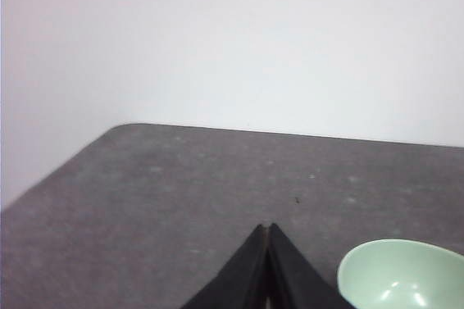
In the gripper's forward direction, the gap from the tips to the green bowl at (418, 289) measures 16.2 cm.
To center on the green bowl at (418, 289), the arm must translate right.
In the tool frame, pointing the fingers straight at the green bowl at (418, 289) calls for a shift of 13.2 cm to the right and 16.5 cm down.
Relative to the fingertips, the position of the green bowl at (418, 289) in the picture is lower.
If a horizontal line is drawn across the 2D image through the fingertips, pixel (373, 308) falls below it.
